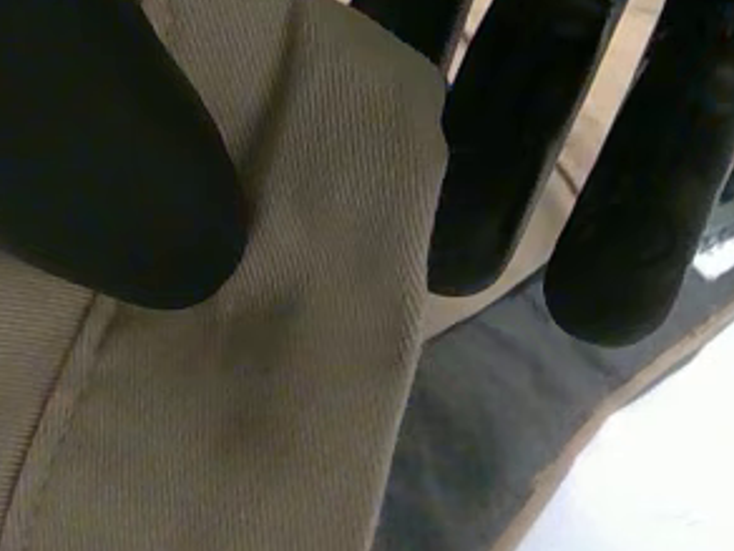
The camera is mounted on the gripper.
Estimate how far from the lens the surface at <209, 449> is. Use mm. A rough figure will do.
117 millimetres
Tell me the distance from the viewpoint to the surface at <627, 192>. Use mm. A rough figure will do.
122 millimetres
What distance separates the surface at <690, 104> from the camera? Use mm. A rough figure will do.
120 millimetres
